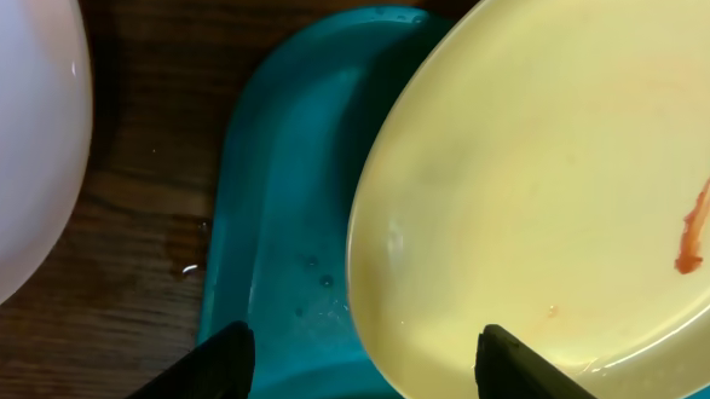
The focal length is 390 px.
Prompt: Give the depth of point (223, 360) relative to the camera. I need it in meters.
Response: 0.077 m from the camera.

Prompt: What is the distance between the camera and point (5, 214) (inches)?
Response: I'd estimate 5.0 in.

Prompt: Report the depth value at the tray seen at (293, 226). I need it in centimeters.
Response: Looks like 13.9 cm.

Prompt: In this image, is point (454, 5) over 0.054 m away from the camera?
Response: Yes.

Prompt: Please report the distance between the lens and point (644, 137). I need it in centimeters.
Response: The camera is 13.0 cm from point (644, 137).

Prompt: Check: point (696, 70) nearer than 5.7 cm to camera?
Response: No.

